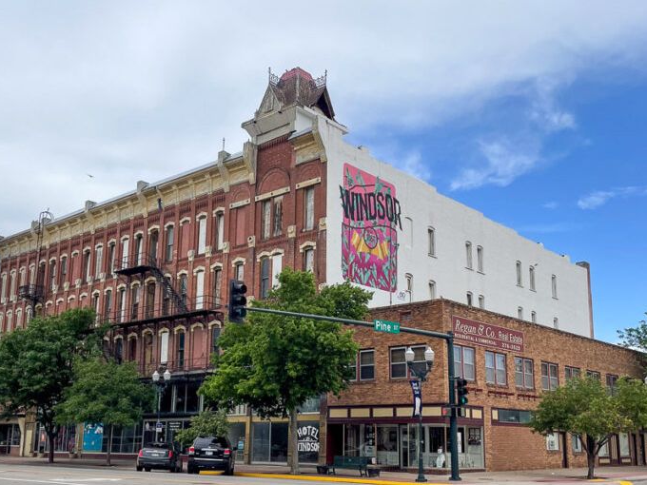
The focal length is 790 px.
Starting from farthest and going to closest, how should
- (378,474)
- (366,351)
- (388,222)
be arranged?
(388,222) → (366,351) → (378,474)

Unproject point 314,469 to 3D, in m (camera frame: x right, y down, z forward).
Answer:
(-0.42, 10.38, 36.22)

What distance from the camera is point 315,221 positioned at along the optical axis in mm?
42216

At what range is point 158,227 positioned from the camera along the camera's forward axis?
2055 inches

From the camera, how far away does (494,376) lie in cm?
3727

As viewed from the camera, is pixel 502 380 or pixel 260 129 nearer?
pixel 502 380

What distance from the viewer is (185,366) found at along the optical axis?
154 ft

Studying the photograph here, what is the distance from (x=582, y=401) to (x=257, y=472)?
13.7 metres

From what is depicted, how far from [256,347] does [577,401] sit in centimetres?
1307

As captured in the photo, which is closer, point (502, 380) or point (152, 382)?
point (502, 380)

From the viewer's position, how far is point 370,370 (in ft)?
121

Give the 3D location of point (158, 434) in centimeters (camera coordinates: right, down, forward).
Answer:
(-979, 1137, 4688)

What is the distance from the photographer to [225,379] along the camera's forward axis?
3246 cm

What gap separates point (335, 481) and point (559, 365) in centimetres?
1943

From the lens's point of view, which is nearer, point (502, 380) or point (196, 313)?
point (502, 380)

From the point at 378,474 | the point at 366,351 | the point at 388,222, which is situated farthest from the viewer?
the point at 388,222

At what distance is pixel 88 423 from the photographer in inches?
1931

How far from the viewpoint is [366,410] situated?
3618 centimetres

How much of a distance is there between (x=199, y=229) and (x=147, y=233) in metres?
5.38

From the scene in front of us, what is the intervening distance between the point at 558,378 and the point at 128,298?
92.2 feet

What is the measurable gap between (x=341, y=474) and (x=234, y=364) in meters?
6.34

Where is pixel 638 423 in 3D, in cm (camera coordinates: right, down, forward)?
(1376, 791, 3470)

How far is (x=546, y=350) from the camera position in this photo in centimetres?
4133
